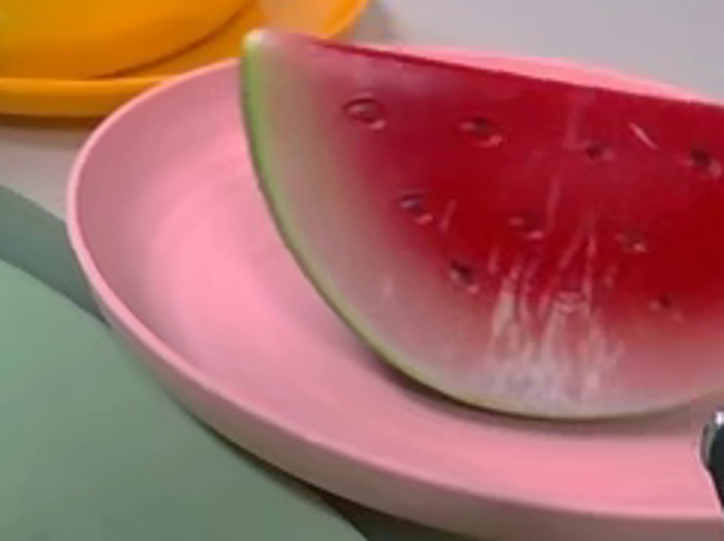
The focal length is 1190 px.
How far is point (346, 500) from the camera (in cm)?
22.5
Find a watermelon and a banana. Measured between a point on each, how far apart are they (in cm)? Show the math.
Watermelon: pixel (548, 244), depth ≈ 23.4 cm
Banana: pixel (112, 4), depth ≈ 34.8 cm
Gap across the image ≈ 12.7 cm
Depth gap = 34.8 - 23.4 = 11.4 cm
Straight-line distance = √(gap across the image² + depth gap²) = √(12.7² + 11.4²) = 17.1 cm
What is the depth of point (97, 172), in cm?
27.7
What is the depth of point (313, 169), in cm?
23.7
